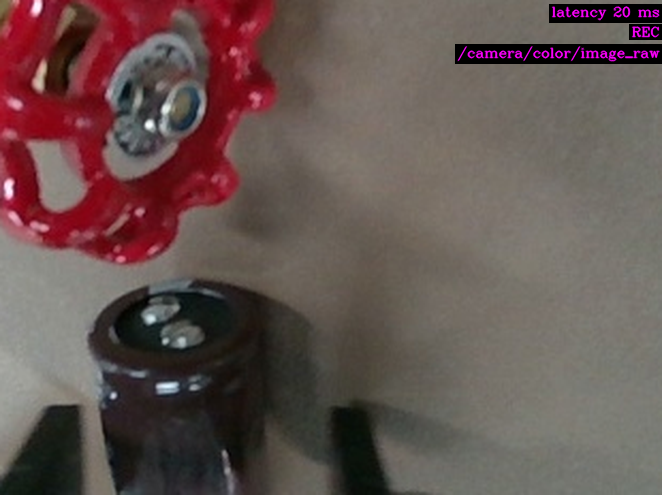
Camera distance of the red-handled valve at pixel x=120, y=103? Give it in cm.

10.4 centimetres

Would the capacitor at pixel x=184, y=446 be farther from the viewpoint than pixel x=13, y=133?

Yes

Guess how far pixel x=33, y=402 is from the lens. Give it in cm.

18.9 centimetres

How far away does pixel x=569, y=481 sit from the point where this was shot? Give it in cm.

15.6 centimetres

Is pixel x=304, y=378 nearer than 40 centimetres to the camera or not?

Yes

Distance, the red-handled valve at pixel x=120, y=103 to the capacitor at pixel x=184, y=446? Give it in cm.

6.3 centimetres

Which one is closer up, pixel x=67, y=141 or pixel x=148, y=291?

Pixel x=67, y=141

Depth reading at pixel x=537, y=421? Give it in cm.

15.2 centimetres

